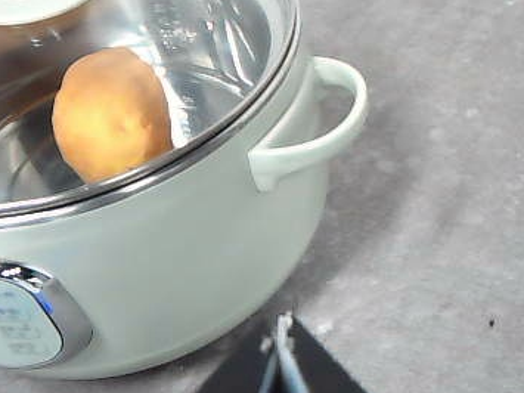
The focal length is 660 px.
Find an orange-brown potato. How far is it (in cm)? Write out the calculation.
Pixel: (111, 115)
Opposite edges: (53, 135), (163, 91)
Size in pixels = sqrt((163 - 53)^2 + (135 - 91)^2) = 118 px
True size ≈ 6.3 cm
Distance from the camera = focal length * true size / size in pixels = 660 * 6.3 / 118 = 35.2 cm
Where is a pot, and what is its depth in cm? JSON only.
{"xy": [166, 251], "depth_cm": 28.0}
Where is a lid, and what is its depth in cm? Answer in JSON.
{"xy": [16, 61], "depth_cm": 40.3}
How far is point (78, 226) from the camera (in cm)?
25.6
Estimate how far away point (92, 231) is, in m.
0.259
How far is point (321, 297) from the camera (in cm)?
37.2
